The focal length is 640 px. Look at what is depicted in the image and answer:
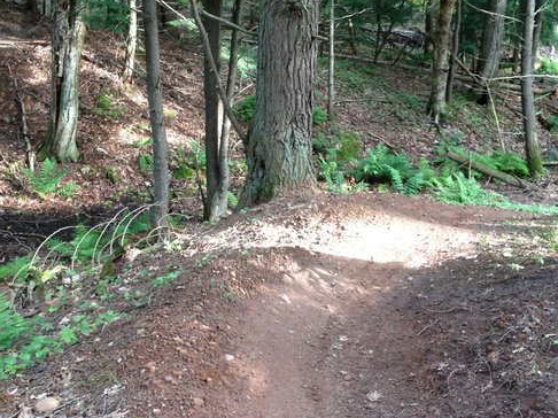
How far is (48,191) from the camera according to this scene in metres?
13.7

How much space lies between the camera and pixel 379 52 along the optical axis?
2366 cm

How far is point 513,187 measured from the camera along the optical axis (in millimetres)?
15939

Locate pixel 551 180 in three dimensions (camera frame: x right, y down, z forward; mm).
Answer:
(7202, -747, 16664)

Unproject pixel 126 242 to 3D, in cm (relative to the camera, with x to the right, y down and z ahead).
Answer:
(-200, 44, 848)

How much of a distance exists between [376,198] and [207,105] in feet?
11.2

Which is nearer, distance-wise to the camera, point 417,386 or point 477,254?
point 417,386

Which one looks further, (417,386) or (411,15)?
(411,15)

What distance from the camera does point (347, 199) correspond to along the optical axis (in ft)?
27.7

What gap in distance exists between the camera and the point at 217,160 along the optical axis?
11017mm

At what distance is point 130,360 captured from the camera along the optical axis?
15.3 ft

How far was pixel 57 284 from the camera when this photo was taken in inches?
277

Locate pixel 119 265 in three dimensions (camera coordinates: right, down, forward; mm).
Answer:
(-1718, 607, 6994)

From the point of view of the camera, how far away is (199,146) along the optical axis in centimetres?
1587

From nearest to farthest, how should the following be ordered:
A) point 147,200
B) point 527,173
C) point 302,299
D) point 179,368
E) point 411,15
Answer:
point 179,368
point 302,299
point 147,200
point 527,173
point 411,15

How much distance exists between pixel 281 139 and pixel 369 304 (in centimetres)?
283

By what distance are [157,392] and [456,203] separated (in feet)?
23.9

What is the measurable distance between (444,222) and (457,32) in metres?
12.8

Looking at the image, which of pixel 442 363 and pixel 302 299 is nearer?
pixel 442 363

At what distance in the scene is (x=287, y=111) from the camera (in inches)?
323

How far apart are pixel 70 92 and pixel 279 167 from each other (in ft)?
26.3

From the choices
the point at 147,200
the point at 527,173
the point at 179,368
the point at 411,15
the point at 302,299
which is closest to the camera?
the point at 179,368

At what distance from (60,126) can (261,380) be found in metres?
11.4
